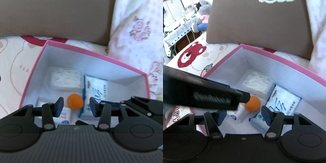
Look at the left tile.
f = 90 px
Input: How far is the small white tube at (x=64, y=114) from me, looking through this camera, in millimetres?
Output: About 213mm
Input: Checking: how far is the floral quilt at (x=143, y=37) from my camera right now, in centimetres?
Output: About 21.4cm
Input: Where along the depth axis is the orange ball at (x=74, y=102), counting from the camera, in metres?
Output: About 0.221m
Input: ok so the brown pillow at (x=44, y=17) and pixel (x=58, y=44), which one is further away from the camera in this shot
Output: The brown pillow at (x=44, y=17)
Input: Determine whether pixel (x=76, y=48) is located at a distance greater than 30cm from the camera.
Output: No
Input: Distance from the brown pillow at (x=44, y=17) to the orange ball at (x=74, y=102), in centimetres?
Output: About 26.5cm
